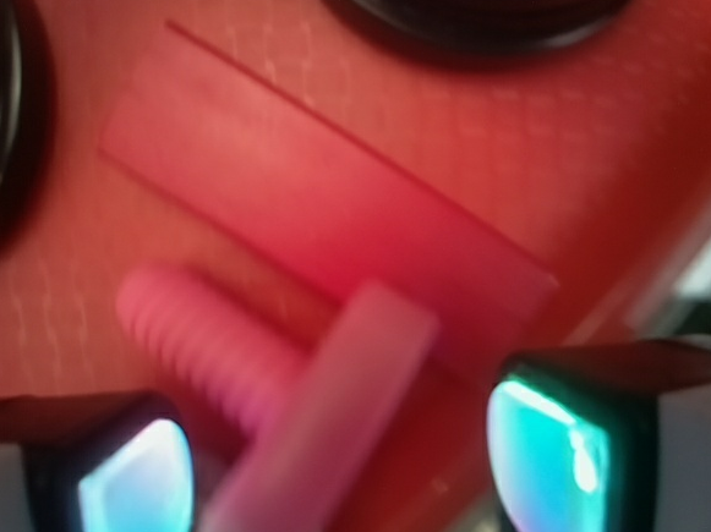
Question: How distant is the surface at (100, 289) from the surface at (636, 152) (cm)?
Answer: Best guess: 13.1 centimeters.

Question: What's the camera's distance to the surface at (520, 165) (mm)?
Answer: Depth: 92 millimeters.

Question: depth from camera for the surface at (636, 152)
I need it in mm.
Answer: 92 millimeters.

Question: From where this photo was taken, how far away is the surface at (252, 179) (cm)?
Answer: About 8.9 centimeters.

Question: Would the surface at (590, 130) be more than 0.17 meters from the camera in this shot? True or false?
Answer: False.

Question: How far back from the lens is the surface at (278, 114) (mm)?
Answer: Somewhere near 89 millimeters.

